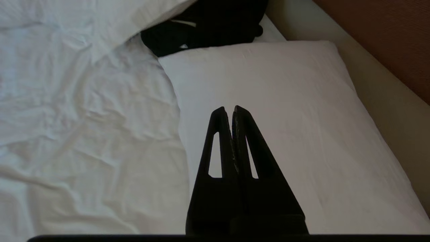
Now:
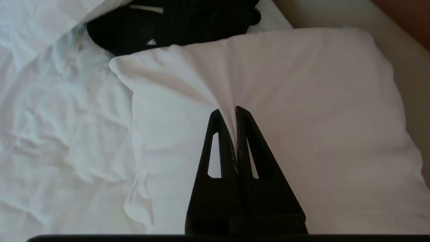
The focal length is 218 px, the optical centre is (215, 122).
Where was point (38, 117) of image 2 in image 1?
[102, 96]
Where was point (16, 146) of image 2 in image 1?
[87, 115]
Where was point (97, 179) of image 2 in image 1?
[149, 138]
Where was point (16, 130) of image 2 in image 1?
[86, 105]
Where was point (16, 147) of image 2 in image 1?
[87, 116]
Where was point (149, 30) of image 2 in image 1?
[184, 37]
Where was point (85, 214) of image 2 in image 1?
[142, 160]
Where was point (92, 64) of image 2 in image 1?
[140, 60]
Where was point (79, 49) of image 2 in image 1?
[129, 50]
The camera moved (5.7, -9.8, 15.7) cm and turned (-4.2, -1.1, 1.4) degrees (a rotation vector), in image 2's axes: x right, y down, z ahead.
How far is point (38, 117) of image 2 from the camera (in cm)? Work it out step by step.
Same point in image 1: (102, 96)
Lens distortion: small
With the camera's turn undone = (102, 96) rotated by (4.2, 1.1, -1.4) degrees = (105, 83)
Shift in x = 105 - 38 = 67 px
Pixels from centre = 105 - 215 = -110 px
Depth = (focal length · move right - pixels from centre · move ahead) / shift = (218 · 5.7 - (-110) · 15.7) / 67 = (1242.6 - (-1727)) / 67 = 2969.6 / 67 = 44.3 cm
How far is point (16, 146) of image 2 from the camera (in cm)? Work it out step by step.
Same point in image 1: (87, 115)
Lens distortion: small
With the camera's turn undone = (87, 115) rotated by (4.2, 1.1, -1.4) degrees = (92, 102)
Shift in x = 92 - 16 = 76 px
Pixels from centre = 92 - 215 = -123 px
Depth = (focal length · move right - pixels from centre · move ahead) / shift = (218 · 5.7 - (-123) · 15.7) / 76 = (1242.6 - (-1931.1)) / 76 = 3173.7 / 76 = 41.8 cm
